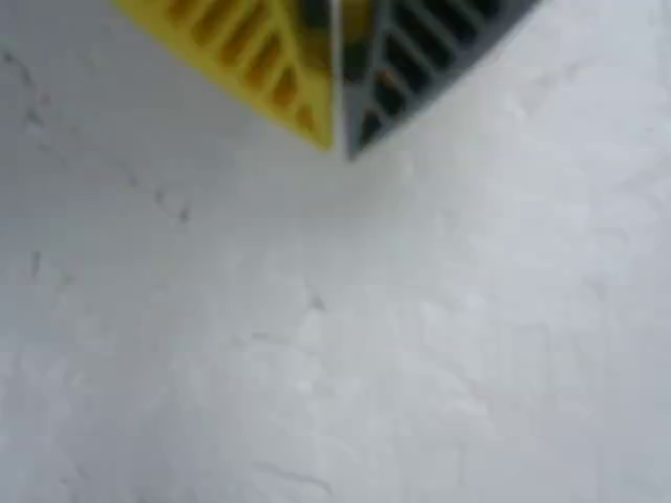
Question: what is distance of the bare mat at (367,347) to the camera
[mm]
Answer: ~153mm

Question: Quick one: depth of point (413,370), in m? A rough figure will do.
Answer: ~0.15m

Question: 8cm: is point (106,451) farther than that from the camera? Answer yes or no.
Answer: yes

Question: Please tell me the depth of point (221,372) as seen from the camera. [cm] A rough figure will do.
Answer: ~15cm

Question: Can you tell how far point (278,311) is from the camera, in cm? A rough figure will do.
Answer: ~16cm

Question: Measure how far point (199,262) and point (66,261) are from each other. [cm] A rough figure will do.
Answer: ~4cm

